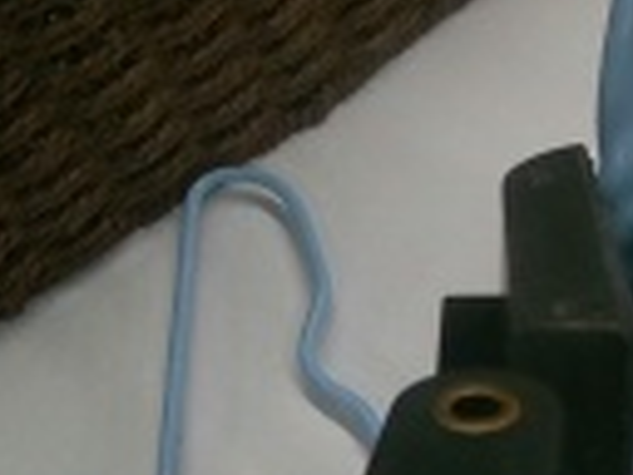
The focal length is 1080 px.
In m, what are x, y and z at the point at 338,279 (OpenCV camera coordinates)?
(0.007, 0.011, 0.299)

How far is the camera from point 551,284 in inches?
3.17

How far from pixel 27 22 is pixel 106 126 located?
38mm

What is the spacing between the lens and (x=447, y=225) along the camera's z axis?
0.301 metres

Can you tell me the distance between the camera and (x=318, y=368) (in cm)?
28.2

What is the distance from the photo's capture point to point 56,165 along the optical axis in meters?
0.287

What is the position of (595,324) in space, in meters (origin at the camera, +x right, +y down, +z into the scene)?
(0.020, 0.006, 0.075)

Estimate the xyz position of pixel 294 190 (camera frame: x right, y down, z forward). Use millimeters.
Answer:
(-5, -14, 314)

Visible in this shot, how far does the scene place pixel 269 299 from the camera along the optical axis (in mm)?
301

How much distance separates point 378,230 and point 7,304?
100 millimetres

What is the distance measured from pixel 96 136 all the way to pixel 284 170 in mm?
59

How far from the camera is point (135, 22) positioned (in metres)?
0.275

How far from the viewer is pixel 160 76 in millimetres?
288

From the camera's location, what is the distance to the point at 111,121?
28.9cm

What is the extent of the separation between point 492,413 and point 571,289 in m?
0.013

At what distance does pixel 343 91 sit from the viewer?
1.079 ft
